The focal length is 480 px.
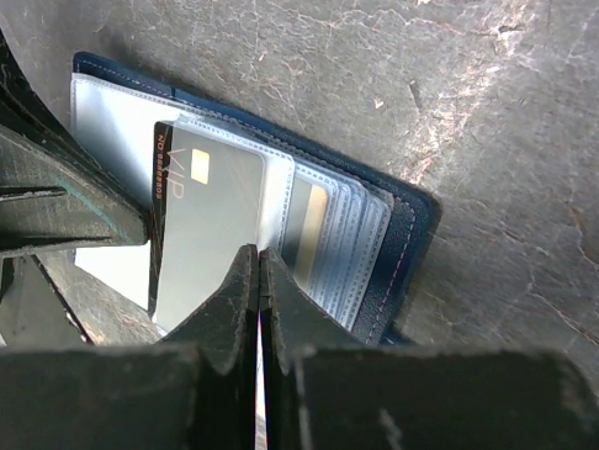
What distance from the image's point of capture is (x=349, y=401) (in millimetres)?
33

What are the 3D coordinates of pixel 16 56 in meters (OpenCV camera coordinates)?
(-0.163, -0.098, 0.262)

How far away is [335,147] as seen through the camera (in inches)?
5.60

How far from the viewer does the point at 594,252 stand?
10.8 cm

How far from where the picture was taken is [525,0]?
0.339ft

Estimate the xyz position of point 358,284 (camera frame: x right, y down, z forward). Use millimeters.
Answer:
(17, 17, 141)

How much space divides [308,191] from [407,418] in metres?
0.111

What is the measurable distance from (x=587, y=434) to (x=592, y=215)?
0.087m

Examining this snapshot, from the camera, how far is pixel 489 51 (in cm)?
11.0

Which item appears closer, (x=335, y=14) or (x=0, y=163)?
(x=335, y=14)

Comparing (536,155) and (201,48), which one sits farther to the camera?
(201,48)

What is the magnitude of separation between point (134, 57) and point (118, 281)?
0.318 ft

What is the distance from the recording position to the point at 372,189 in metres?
0.133

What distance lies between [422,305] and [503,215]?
35mm

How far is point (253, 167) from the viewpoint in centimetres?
14.9

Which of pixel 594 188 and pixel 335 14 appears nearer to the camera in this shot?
pixel 594 188

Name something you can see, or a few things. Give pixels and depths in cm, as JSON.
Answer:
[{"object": "dark card", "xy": [213, 211], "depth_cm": 16.4}]

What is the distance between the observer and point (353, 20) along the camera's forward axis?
0.423 ft
